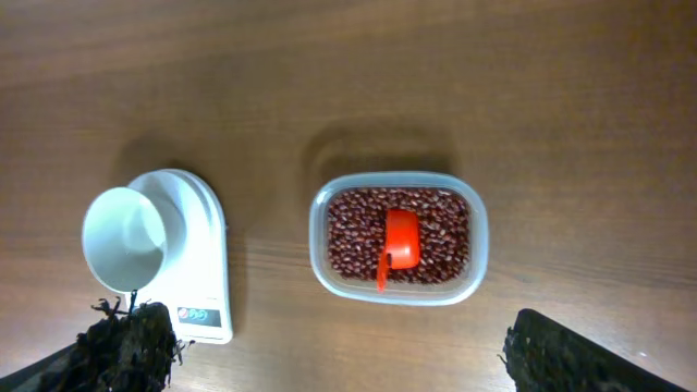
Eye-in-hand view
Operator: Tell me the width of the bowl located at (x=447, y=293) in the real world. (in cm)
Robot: approximately 16.1cm
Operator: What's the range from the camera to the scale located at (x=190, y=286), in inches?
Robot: approximately 17.5in
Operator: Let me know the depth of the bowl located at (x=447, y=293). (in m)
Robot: approximately 0.314m
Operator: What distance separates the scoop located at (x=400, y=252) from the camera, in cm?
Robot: approximately 32.7cm
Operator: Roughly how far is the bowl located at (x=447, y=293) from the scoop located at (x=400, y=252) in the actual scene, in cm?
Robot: approximately 5.4cm
